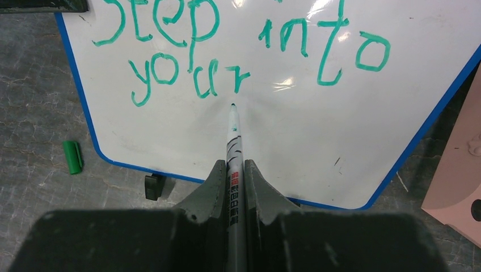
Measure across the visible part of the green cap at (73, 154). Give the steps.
Actual size ≈ 4.1 cm
Edges: (70, 140), (77, 173)
Apparent size = √((77 − 70)² + (173 − 140)²) = 34 px
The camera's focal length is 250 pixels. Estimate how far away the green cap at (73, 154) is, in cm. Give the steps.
Distance from the camera = focal length × actual size / apparent size = 250 × 4.1 / 34 = 30.1 cm
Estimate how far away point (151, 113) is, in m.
0.220
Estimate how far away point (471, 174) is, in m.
0.184
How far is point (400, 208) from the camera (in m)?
0.282
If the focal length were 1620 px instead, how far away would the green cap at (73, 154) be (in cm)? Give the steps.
Distance from the camera = focal length × actual size / apparent size = 1620 × 4.1 / 34 = 195.4 cm
